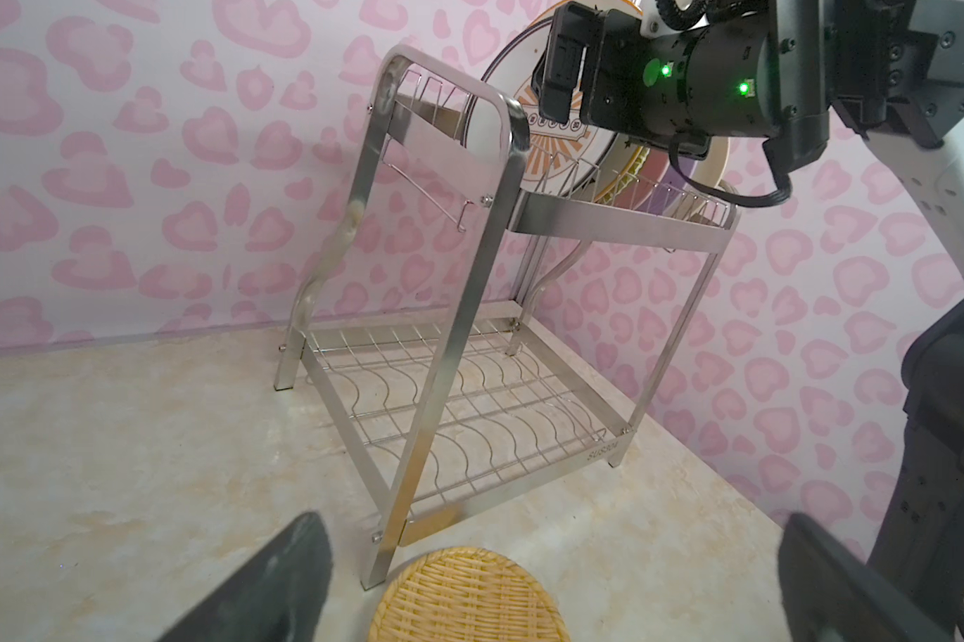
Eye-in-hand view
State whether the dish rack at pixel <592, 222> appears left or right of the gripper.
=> right
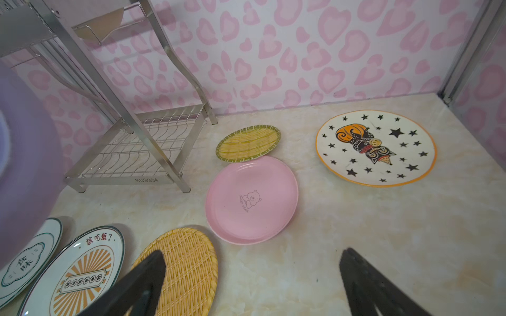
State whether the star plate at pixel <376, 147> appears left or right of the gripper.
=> right
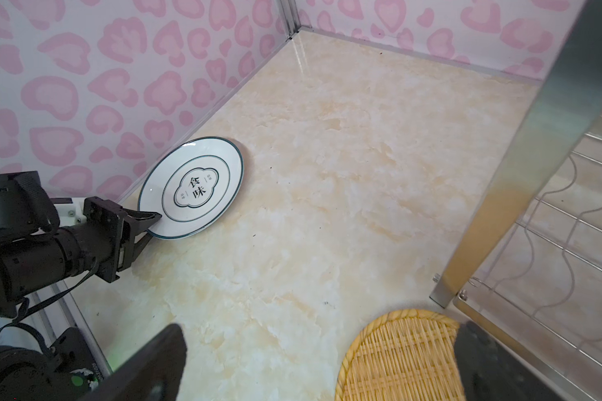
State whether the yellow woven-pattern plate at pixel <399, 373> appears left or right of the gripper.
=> right
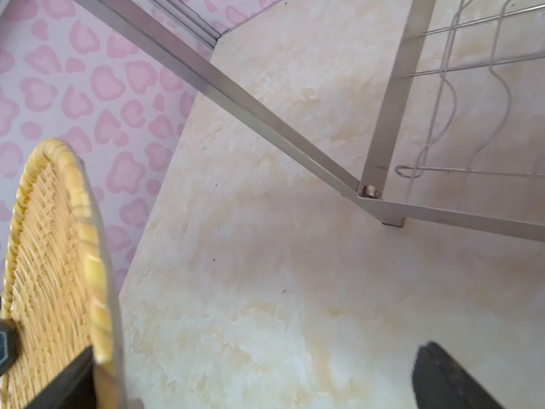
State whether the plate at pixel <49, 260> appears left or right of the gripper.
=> left
